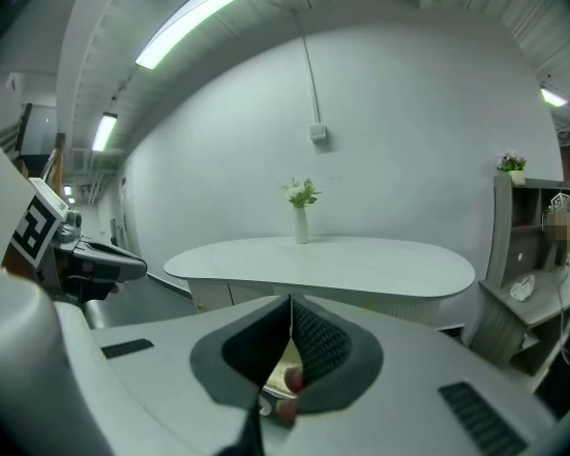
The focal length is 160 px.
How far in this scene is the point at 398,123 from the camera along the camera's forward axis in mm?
578

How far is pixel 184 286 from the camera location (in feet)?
5.30

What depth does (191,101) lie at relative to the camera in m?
1.12

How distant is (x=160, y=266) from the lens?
5.930 feet

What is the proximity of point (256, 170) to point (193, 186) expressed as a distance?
2.182ft

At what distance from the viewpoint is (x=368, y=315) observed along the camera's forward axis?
0.247ft

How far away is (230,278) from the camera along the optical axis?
432mm

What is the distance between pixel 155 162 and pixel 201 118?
94.4cm

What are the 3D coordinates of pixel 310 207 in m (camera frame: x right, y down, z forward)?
(0.144, -0.115, 0.857)

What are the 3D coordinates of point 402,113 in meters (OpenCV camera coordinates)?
(0.600, -0.583, 0.554)

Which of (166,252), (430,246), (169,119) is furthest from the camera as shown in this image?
(166,252)

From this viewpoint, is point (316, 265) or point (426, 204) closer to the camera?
point (316, 265)

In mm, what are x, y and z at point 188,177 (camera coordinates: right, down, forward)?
(-869, -442, 1252)

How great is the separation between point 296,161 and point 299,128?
199 millimetres

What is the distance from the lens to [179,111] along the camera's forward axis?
3.990 ft

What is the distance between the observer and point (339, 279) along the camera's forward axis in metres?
0.36

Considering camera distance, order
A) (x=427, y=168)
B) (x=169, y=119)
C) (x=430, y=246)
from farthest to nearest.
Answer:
(x=169, y=119), (x=427, y=168), (x=430, y=246)

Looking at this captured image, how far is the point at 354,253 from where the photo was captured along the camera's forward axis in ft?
1.72

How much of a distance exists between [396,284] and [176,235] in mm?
1823

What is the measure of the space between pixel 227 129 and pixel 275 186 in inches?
23.95

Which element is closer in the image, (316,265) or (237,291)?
(316,265)

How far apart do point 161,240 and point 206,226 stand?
0.96m

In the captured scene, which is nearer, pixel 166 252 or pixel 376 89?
pixel 376 89
